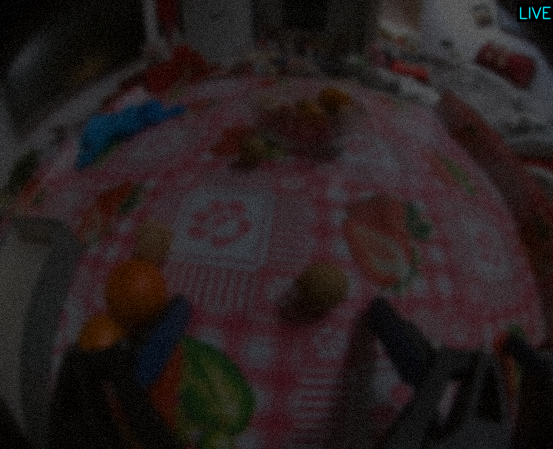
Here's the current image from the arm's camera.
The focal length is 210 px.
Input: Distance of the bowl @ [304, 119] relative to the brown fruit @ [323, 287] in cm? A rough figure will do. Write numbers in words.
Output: Fourteen centimetres.
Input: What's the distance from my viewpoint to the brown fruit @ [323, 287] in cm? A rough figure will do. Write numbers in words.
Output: Ten centimetres.
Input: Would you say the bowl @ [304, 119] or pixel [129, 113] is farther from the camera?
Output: Pixel [129, 113].
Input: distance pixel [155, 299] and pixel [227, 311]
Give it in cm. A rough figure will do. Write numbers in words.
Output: Four centimetres.
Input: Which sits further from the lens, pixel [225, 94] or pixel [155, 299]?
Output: Pixel [225, 94].
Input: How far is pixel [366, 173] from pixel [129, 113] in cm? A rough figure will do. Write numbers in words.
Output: Thirty-seven centimetres.
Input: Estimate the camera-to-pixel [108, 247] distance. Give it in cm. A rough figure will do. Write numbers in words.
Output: Thirteen centimetres.
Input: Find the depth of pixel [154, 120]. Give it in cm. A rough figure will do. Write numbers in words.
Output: Twenty-seven centimetres.
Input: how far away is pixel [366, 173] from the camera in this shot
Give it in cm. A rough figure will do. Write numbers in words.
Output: Nineteen centimetres.
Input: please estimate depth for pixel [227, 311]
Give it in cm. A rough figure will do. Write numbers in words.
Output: Eleven centimetres.
